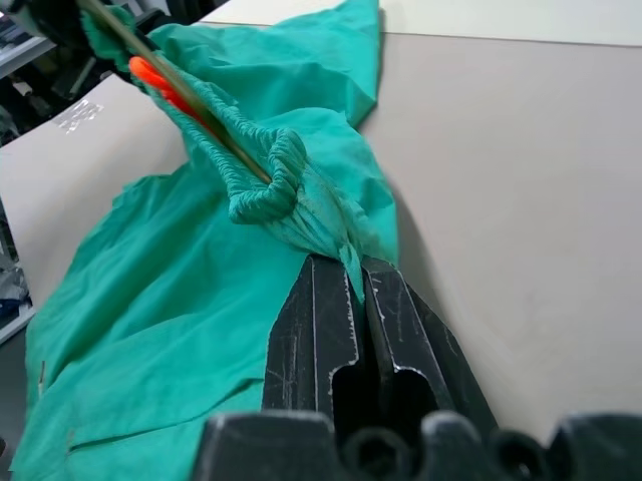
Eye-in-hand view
Give an estimate of the distance between the shorts at <291, 194> and the spot at <623, 82>.
[A] 31.5 inches [B] 17.3 inches [C] 57.2 inches [D] 9.5 inches
[D] 9.5 inches
Give an estimate of the distance between the spot at <447, 103> and the spot at <58, 431>.
[A] 7.9 inches [B] 11.7 inches
[B] 11.7 inches
Give an estimate of the distance between the spot at <145, 286> and the spot at <586, 420>.
[A] 12.8 inches [B] 9.0 inches
[B] 9.0 inches
Give an estimate of the distance between the spot at <386, 63> and the spot at <507, 426>.
[A] 12.1 inches [B] 7.1 inches
[A] 12.1 inches
Estimate the camera's range to the spot at <623, 82>.
[A] 3.9 inches [B] 9.0 inches [C] 13.7 inches [D] 6.0 inches
[B] 9.0 inches
quick q: the shorts at <291, 194> farther from cam than the spot at <145, 286>?
[A] Yes [B] No
[B] No
i need the depth for the spot at <58, 431>
[A] 7.1 inches [B] 13.1 inches [C] 24.4 inches
[A] 7.1 inches
